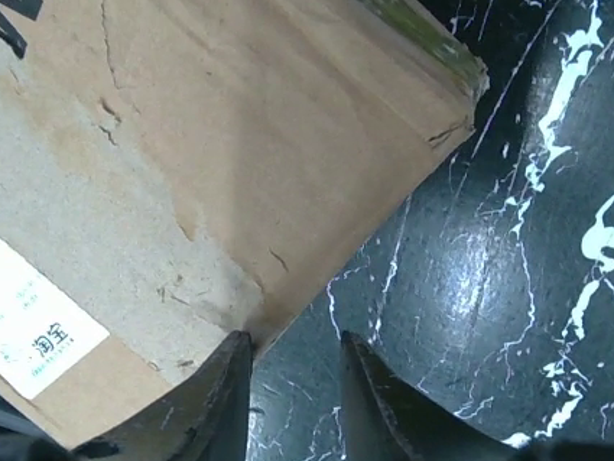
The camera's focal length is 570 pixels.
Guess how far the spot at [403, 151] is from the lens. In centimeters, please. About 12.3cm from the camera.
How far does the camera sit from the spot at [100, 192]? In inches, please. It's roughly 5.7in from the lens.
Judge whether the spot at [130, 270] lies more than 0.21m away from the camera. no
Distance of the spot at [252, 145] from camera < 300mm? yes
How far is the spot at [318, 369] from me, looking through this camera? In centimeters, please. Approximately 26.7cm.
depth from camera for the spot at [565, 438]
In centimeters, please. Depth: 24.1cm.
